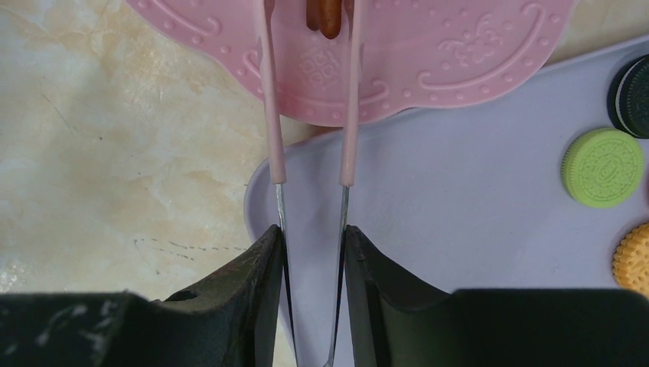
Someone who gets it right says the green round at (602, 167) is on which side of the gripper in the camera view, right or left?
right
Hand placement for shoving the green round toward the gripper: right or left side of it, from the camera's view?
right
Would cropping away the right half of the photo leave the part of the lilac tray at (463, 206) in it?
no
